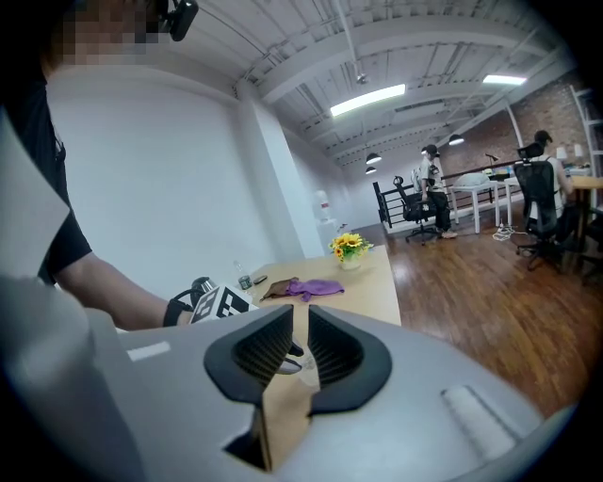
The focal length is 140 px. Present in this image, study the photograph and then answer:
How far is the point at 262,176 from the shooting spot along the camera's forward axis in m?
1.369

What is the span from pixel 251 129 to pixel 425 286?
2.495m

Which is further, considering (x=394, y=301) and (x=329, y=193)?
(x=329, y=193)

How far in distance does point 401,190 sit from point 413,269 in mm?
1435

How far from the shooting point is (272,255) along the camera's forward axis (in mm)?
1432

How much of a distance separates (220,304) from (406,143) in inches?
262.39

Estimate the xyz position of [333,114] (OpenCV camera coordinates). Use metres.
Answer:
(0.450, -1.846, 1.713)

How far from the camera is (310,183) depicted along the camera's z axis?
2.827 m

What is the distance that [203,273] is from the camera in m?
0.820

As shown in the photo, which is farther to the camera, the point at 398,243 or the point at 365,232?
the point at 365,232

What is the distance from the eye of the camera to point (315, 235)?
5.876 feet

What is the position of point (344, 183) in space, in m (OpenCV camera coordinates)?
(1.619, -2.141, 5.255)

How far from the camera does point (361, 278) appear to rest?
573 millimetres

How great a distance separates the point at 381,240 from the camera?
2998 millimetres

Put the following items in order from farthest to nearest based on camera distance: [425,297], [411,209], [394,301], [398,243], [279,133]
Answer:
1. [398,243]
2. [411,209]
3. [279,133]
4. [425,297]
5. [394,301]

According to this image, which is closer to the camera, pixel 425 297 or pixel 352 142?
pixel 425 297

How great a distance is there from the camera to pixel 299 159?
2637 millimetres

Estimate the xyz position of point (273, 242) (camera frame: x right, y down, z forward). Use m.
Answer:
(-0.309, 0.049, 1.487)

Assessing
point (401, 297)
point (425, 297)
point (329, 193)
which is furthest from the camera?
point (329, 193)

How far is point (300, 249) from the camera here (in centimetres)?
144.6

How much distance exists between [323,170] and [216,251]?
3.726m

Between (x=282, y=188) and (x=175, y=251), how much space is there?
41.20 inches

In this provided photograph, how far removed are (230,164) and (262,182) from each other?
36.0 cm
